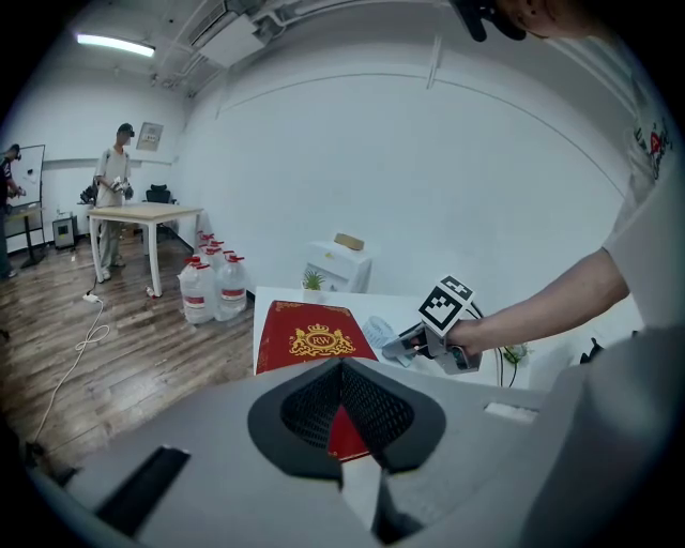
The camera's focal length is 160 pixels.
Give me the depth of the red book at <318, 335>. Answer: Looks like 26.6cm.
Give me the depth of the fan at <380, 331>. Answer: Looks like 33.3cm.
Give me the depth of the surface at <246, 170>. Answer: Looks like 126.8cm.
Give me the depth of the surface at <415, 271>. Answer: Looks like 92.2cm.
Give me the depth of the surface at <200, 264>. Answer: Looks like 96.3cm.
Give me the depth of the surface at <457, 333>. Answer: Looks like 20.6cm.
